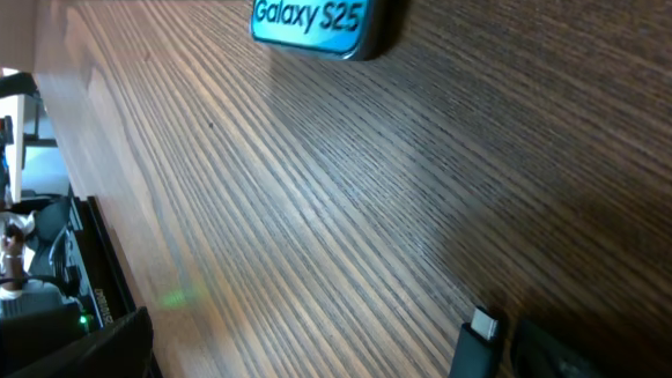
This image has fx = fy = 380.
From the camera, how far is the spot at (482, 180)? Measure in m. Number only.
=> 0.102
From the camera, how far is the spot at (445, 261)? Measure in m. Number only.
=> 0.111
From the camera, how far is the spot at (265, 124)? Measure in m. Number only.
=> 0.171
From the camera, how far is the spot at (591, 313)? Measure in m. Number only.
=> 0.086
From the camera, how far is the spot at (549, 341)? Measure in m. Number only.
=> 0.079
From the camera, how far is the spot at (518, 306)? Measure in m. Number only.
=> 0.097
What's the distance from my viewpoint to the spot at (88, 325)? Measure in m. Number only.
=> 0.288
